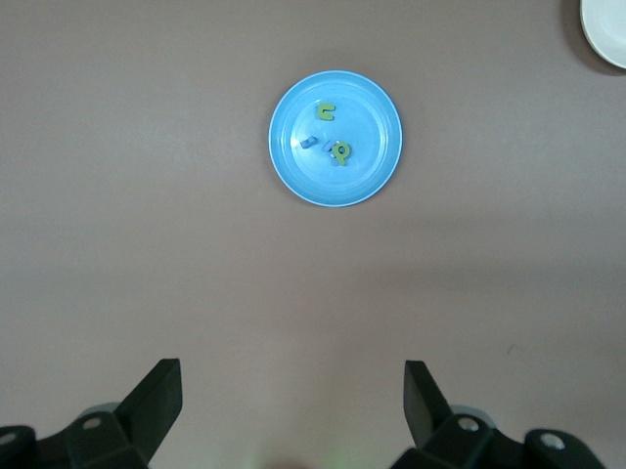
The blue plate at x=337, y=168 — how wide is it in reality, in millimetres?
Around 198 millimetres
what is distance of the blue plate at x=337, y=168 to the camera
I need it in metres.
Around 0.591 metres
